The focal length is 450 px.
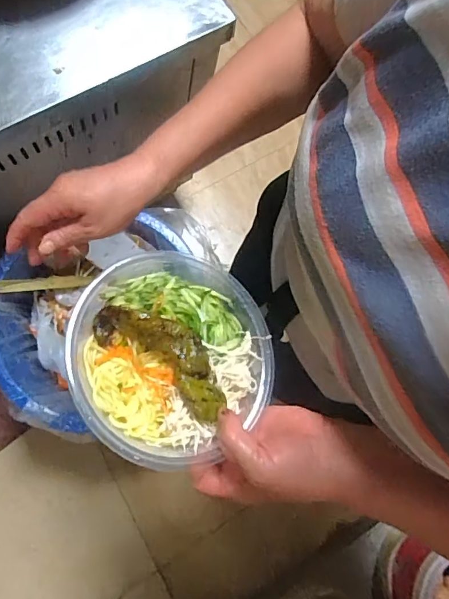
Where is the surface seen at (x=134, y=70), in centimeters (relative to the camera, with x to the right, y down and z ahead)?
(-13.0, -33.0, 58.2)

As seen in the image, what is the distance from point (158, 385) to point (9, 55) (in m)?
0.497

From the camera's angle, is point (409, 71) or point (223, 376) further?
point (223, 376)

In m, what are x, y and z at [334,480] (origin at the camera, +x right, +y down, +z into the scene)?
(0.072, 0.118, 0.355)

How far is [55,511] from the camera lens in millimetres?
1342

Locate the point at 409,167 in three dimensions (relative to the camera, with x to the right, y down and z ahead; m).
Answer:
(0.097, -0.075, 0.245)

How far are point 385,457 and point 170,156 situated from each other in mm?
281

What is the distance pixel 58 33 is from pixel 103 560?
1.298m

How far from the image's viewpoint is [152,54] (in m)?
0.584

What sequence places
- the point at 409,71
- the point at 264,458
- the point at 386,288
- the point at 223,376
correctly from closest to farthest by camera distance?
the point at 409,71 → the point at 386,288 → the point at 264,458 → the point at 223,376

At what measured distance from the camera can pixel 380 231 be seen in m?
0.268

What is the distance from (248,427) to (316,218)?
0.166 meters

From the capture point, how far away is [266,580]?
48.97 inches

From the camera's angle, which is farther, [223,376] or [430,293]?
[223,376]

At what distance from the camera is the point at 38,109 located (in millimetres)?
547

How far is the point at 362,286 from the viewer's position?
0.948 feet

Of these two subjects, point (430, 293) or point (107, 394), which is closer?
point (430, 293)

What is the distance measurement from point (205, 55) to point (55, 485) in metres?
1.233

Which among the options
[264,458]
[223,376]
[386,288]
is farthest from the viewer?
[223,376]

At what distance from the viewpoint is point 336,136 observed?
0.279 metres

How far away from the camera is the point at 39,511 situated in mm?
1331

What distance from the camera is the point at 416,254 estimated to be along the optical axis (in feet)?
0.848

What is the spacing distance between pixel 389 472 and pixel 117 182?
29.4 centimetres
